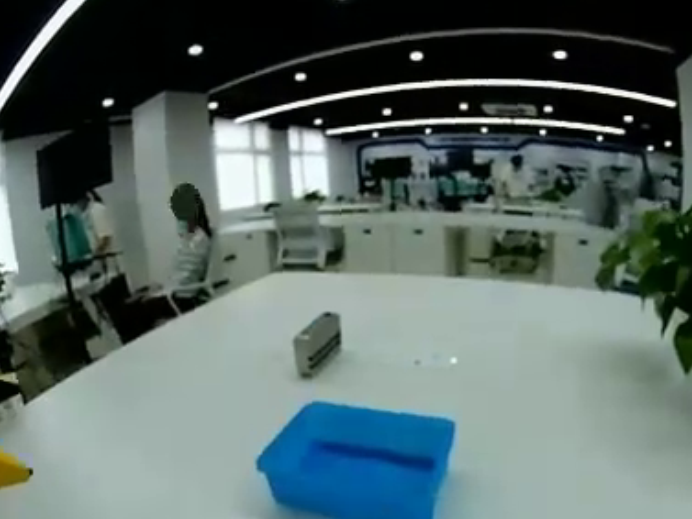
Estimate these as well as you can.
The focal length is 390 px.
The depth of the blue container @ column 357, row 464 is 0.4 m.
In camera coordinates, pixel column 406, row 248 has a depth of 2.8 m.
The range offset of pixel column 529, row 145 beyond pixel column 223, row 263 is 1.3 m.
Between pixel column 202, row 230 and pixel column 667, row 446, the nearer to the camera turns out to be pixel column 667, row 446.
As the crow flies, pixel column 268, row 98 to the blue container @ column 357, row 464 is 5.6 m.
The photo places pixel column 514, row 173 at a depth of 5.0 m.
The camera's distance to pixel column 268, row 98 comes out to 5.2 m.
